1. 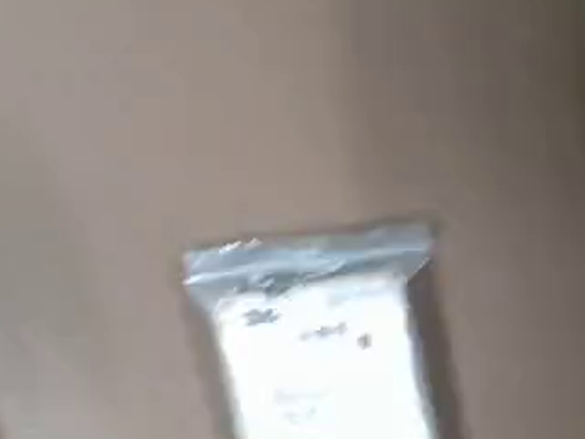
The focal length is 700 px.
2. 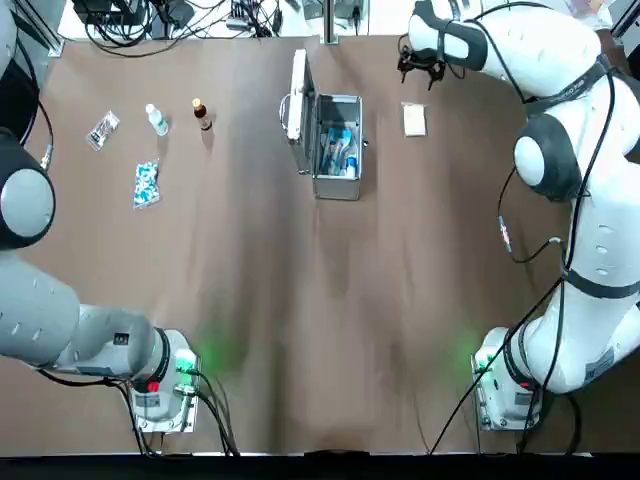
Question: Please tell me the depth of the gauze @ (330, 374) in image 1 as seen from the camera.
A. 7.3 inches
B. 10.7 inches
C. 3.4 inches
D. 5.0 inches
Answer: B

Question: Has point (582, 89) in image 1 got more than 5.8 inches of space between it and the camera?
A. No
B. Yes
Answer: B

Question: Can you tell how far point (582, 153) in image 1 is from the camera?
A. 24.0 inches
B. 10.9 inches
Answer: B

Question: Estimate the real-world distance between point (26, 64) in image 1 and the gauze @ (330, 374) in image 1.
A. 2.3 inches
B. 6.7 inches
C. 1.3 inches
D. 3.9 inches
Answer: B

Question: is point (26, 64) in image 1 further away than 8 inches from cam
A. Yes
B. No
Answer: A

